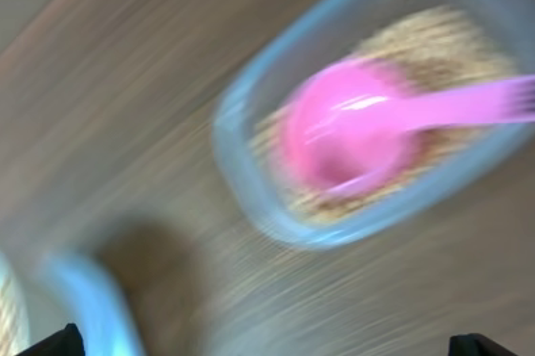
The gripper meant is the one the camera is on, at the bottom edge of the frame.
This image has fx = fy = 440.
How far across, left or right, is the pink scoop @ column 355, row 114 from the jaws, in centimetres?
right by 4 cm

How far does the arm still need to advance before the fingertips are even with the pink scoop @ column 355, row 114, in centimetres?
about 16 cm

